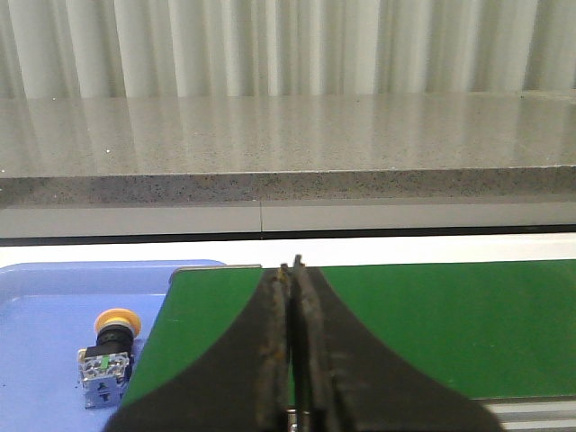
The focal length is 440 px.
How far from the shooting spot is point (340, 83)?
1.082 metres

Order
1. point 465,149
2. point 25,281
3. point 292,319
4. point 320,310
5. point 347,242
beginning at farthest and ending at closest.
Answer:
point 465,149 > point 347,242 > point 25,281 > point 292,319 > point 320,310

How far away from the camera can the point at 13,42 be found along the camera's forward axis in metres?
1.051

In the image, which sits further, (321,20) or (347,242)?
(321,20)

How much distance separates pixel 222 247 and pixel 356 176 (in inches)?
7.67

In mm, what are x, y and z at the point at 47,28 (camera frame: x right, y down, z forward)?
(-563, -391, 1038)

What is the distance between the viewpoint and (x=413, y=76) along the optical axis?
108.0cm

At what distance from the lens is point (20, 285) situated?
46.8 centimetres

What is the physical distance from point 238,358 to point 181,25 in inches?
42.28

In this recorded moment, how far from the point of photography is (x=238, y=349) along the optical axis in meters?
0.077

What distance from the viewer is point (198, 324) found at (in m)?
0.321

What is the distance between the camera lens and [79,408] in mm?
335

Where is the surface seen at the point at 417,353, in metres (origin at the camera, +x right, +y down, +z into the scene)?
(0.083, 0.101, 0.286)

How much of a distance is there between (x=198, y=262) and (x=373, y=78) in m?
0.748

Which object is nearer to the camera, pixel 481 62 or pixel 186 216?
pixel 186 216

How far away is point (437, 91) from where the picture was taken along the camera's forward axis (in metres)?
1.103

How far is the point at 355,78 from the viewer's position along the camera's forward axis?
1.066 metres

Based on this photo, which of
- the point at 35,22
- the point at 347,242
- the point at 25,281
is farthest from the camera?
the point at 35,22

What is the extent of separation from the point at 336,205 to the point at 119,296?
280 millimetres

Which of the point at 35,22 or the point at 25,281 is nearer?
the point at 25,281

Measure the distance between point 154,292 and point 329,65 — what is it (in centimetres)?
76.6

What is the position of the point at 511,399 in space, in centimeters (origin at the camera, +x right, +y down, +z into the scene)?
(12.6, 11.5, 25.2)

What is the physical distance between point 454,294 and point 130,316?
0.273 metres
